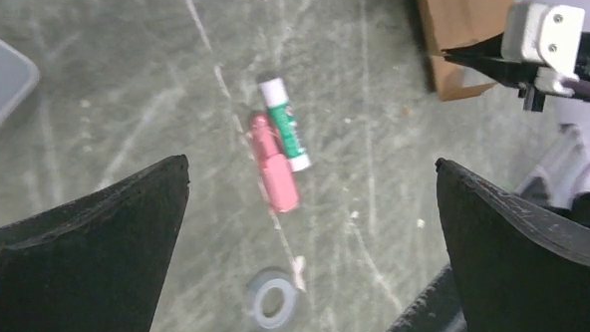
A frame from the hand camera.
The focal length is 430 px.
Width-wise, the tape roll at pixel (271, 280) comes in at 1.8 in.
